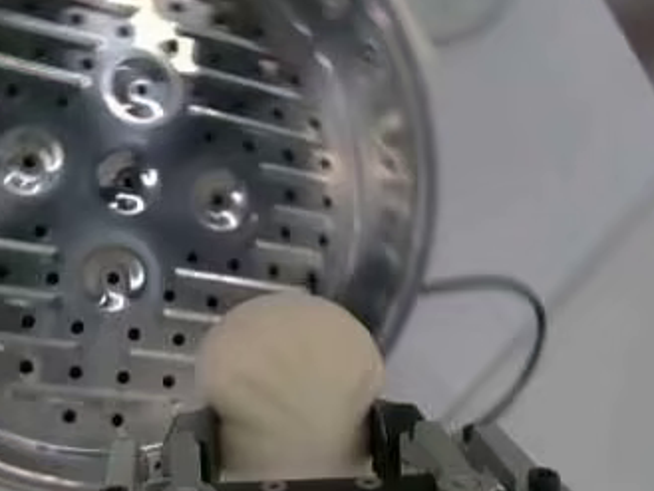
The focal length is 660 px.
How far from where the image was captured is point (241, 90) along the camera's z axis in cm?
37.5

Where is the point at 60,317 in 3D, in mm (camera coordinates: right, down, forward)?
(-137, 37, 323)

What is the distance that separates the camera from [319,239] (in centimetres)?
38.8

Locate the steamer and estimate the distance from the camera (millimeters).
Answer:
(84, 171), 331 millimeters

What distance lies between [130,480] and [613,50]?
0.71 meters

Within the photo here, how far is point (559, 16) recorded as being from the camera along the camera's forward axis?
2.243ft

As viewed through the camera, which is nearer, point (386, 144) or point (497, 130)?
point (386, 144)

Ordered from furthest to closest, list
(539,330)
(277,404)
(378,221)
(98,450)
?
(539,330) > (378,221) > (98,450) > (277,404)

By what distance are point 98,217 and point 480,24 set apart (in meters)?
0.44

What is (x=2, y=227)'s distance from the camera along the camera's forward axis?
31.3 cm

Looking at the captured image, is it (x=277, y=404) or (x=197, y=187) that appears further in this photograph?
(x=197, y=187)

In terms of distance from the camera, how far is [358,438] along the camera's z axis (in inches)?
8.79

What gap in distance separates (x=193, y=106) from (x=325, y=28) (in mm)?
85

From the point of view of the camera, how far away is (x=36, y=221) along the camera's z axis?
320 mm

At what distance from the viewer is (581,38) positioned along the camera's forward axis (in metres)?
0.70

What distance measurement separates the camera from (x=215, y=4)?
373 millimetres

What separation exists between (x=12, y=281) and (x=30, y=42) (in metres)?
0.12

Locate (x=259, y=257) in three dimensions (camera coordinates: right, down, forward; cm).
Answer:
(-3.9, 0.7, 37.0)
